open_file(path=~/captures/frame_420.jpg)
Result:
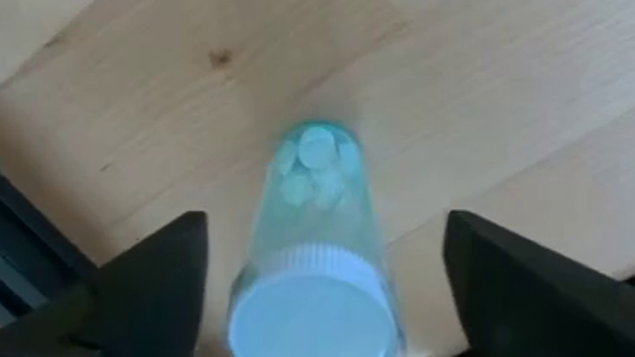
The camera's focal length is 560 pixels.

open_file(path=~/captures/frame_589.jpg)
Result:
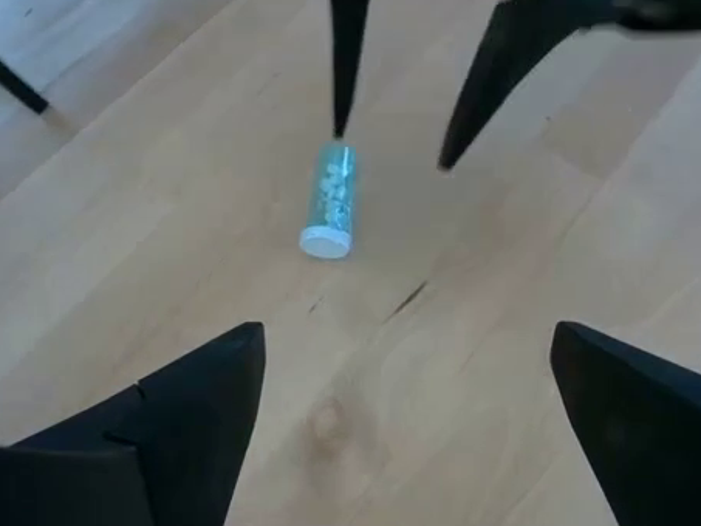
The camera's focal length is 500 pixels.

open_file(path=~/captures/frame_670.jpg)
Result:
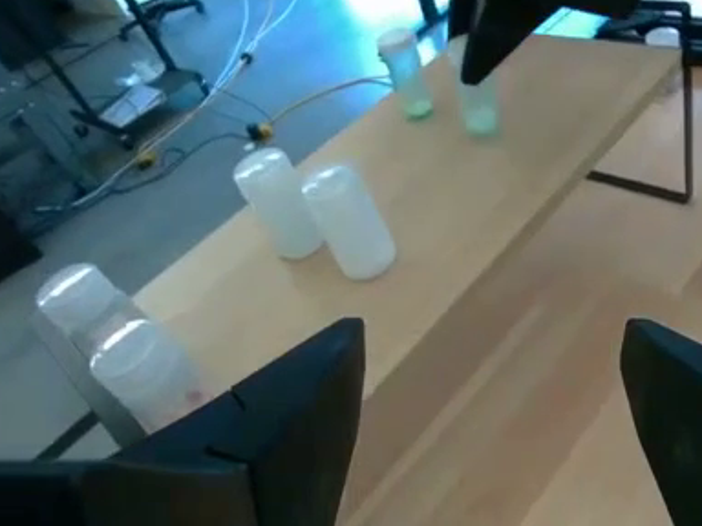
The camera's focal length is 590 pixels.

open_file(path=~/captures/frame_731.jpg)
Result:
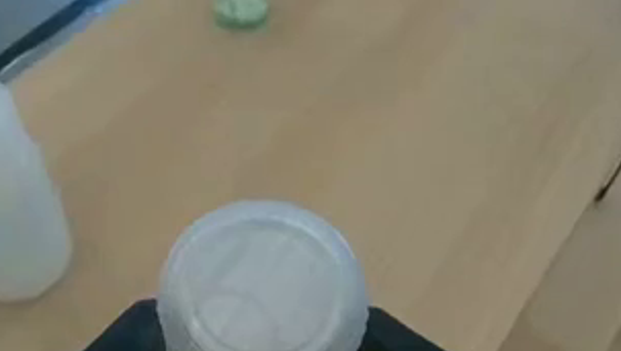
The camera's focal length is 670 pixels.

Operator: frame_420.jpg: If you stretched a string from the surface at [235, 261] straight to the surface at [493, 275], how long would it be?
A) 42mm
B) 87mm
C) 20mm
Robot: B
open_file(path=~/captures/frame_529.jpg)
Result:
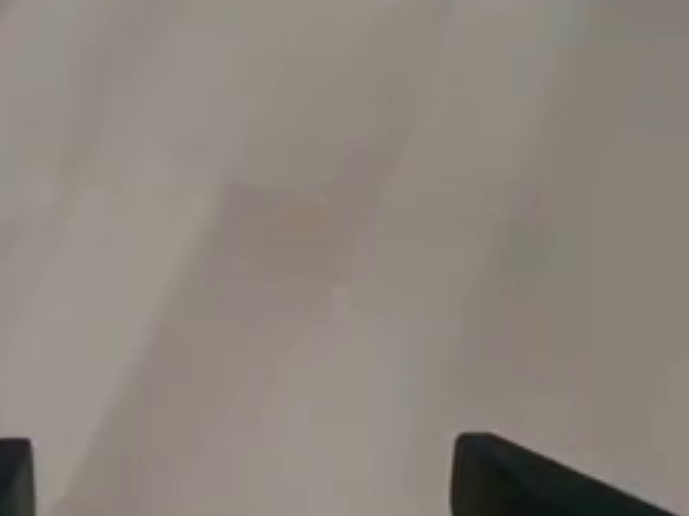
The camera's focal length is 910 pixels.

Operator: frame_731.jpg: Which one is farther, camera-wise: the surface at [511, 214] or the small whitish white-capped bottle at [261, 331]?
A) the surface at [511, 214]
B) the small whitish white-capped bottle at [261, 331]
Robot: A
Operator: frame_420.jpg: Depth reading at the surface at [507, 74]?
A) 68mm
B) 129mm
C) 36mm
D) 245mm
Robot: B
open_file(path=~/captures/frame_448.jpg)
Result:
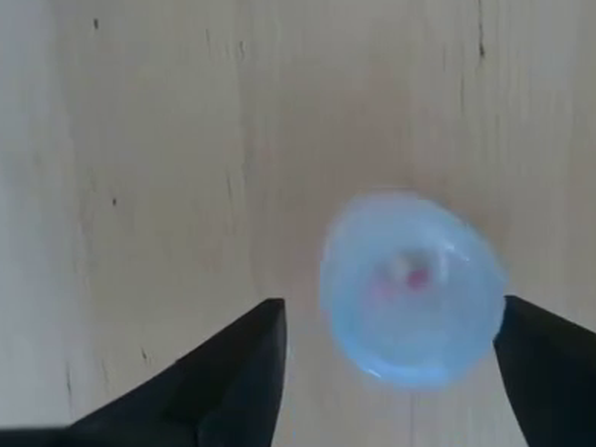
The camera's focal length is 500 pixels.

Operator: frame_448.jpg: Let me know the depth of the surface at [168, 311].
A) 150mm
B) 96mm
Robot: A
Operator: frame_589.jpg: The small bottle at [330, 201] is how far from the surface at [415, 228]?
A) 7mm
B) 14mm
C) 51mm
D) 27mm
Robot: C
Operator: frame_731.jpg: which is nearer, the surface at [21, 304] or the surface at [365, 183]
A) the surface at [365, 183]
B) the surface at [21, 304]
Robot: B
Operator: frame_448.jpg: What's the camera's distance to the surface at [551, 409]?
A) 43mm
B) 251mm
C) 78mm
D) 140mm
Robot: C
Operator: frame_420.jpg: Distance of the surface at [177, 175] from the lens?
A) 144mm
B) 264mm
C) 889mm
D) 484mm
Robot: A
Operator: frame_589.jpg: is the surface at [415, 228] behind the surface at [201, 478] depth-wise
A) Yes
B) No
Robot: A
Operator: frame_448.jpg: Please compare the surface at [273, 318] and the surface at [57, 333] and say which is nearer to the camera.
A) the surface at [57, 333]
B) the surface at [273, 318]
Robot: B
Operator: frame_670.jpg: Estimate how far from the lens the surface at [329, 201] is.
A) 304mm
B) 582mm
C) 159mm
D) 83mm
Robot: A
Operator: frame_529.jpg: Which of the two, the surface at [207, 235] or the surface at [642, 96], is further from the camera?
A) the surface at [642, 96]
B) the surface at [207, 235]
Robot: A
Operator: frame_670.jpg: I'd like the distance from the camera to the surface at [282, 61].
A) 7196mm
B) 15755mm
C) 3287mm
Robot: C
